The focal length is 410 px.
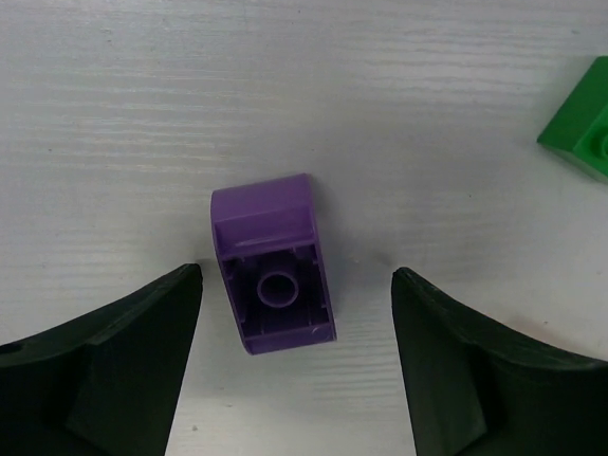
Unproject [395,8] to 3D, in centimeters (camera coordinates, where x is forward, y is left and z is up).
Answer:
(11.9, -2.7, 6.4)

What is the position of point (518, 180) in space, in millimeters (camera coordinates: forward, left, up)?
(140, -74, 16)

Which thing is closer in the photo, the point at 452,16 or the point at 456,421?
the point at 456,421

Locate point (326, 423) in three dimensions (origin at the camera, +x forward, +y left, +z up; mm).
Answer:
(178, -10, -85)

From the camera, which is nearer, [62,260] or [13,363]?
[13,363]

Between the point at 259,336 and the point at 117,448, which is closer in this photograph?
the point at 117,448

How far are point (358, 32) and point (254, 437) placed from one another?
165 millimetres

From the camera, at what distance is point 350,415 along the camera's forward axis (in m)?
0.18

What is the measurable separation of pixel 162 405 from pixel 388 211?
0.09m

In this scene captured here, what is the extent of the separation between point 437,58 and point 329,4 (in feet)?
0.12

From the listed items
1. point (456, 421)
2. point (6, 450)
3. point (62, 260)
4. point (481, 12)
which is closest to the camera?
point (6, 450)

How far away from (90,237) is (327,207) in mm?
82

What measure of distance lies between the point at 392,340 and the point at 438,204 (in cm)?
5.7

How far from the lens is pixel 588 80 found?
125 millimetres

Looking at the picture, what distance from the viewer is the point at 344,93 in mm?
128

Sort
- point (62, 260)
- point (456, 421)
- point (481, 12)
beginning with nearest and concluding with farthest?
point (456, 421) → point (481, 12) → point (62, 260)

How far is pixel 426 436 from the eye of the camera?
0.10 m

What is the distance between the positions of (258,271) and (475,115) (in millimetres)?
85

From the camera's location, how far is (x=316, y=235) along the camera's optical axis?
121 mm

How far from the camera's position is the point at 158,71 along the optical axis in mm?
123

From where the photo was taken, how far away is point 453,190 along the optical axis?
0.462 feet

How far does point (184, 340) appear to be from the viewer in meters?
0.13

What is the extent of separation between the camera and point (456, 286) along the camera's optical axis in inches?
6.10
